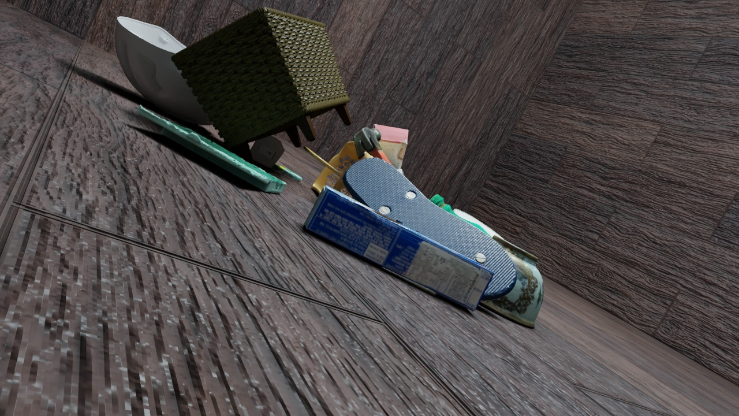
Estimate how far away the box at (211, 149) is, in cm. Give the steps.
Edge pixels: (137, 110), (282, 191)
Real size ~ 23.1 cm
Size in the image = sqrt((282 - 137)**2 + (191 - 110)**2) = 166 px
Focal length ~ 530 px
Depth = focal length * real size / size in the image = 530 * 23.1 / 166 = 73.8 cm
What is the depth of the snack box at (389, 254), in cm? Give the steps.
Edge pixels: (312, 206), (483, 291)
Real size ~ 22.8 cm
Size in the image = sqrt((483 - 312)**2 + (291 - 206)**2) = 191 px
Depth = focal length * real size / size in the image = 530 * 22.8 / 191 = 63.3 cm
